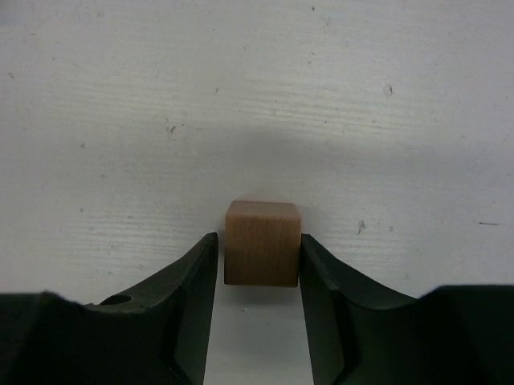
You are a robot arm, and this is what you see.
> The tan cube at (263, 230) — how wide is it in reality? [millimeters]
roughly 30 mm
